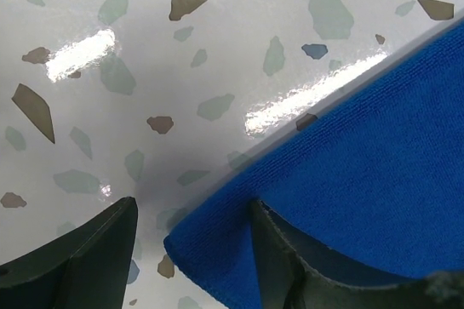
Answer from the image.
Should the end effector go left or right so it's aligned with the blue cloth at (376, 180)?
right
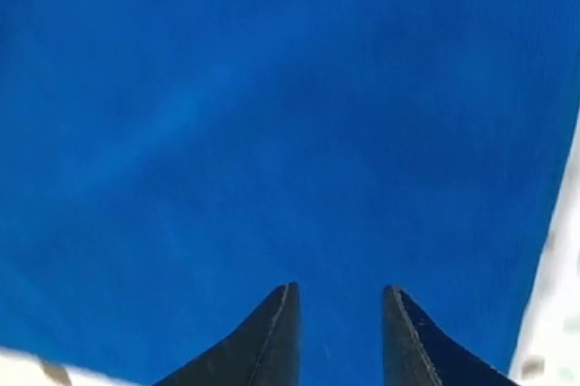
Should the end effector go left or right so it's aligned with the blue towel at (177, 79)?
left
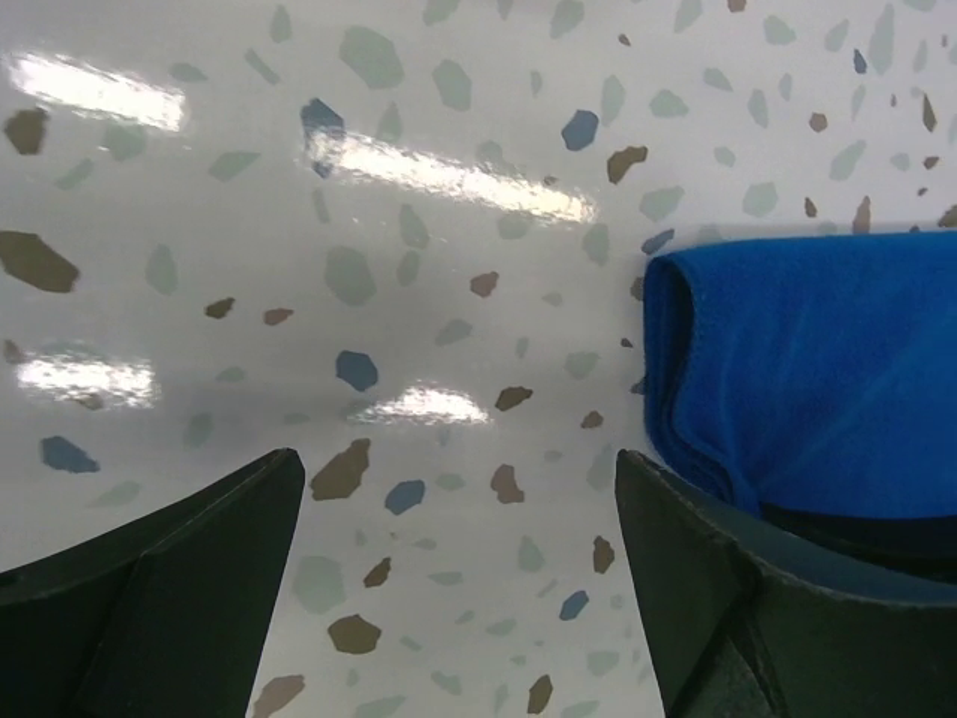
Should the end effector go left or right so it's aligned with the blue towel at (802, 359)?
right
